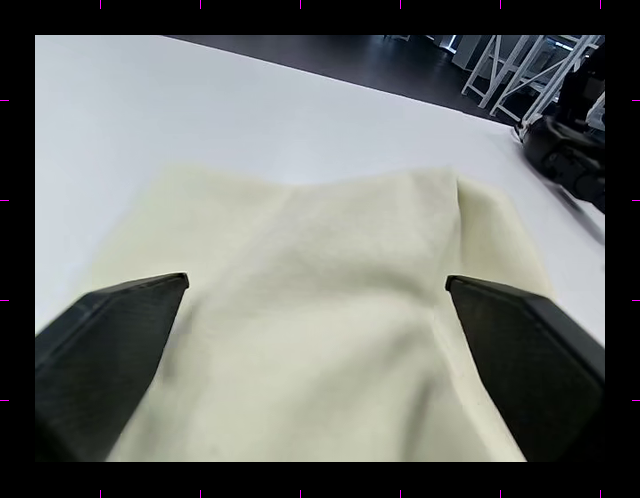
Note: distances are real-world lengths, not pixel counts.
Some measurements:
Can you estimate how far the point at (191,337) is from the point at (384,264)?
Estimated: 8.0 cm.
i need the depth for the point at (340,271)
Approximately 11.2 cm.
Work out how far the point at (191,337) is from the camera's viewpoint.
9.5 cm, roughly.
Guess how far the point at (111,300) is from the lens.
Somewhere near 6.3 cm.
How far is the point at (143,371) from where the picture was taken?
It's 7.5 cm away.
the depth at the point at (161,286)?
Looks like 8.4 cm.
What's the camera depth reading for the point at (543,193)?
Maybe 29.1 cm.
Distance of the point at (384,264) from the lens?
11.6 cm from the camera.
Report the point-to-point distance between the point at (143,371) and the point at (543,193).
Best guess: 37.7 cm.
